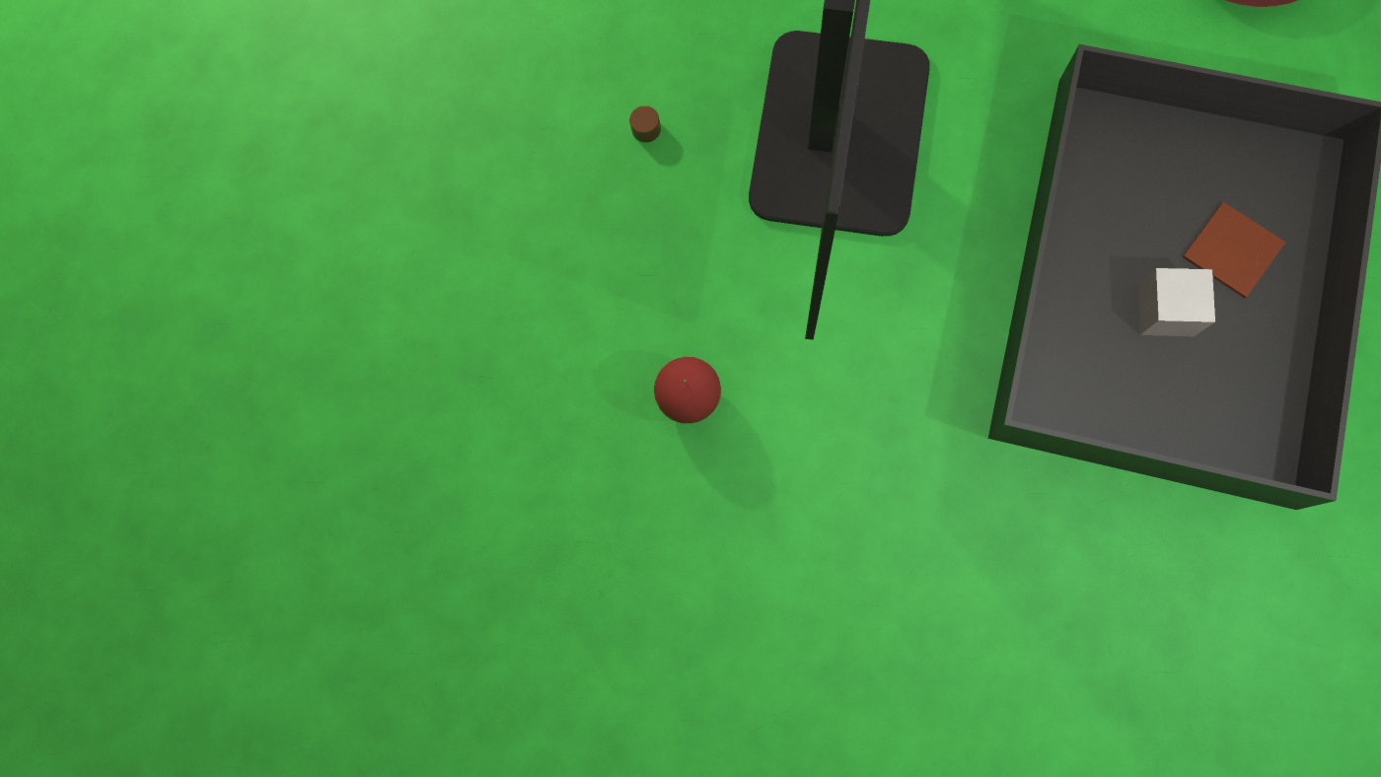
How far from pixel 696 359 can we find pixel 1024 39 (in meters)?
0.508

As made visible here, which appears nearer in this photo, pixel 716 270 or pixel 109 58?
pixel 716 270

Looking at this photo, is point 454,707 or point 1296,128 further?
point 1296,128

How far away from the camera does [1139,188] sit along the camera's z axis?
1145 mm

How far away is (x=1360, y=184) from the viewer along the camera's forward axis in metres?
1.081

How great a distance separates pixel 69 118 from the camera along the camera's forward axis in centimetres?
123.8

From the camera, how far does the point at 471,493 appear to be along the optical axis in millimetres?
1119

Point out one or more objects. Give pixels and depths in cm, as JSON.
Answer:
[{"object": "cube", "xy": [1176, 302], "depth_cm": 106.3}, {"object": "monitor", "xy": [873, 141], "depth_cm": 116.6}]

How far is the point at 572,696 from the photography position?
3.508 ft

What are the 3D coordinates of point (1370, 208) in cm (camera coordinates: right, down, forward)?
(65.0, -17.2, 105.3)

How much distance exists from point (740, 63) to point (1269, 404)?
647mm

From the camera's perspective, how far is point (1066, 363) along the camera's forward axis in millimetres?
1110

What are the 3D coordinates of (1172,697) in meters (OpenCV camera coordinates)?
(0.454, 0.291, 1.037)

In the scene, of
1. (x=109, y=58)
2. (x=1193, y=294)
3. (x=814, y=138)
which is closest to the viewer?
(x=1193, y=294)

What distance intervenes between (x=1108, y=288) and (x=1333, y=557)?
332mm

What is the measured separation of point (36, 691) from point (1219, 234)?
1.279 meters

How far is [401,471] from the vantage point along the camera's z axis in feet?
3.699

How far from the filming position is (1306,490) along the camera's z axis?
999 mm
